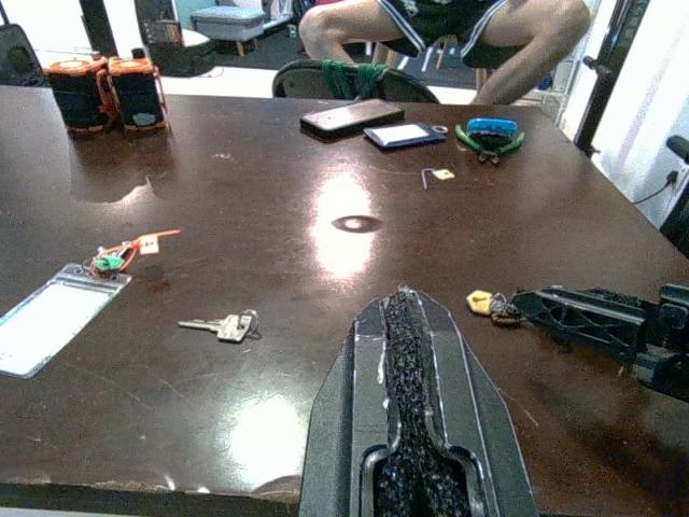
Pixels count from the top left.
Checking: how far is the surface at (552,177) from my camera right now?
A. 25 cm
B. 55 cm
B

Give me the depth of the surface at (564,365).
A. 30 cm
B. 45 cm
A

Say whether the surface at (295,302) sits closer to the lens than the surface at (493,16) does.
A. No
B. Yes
B

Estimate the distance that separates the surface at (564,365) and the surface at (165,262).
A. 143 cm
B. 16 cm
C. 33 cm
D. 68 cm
C

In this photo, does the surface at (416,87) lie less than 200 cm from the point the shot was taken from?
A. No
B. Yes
B

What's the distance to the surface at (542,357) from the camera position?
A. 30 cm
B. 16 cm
A

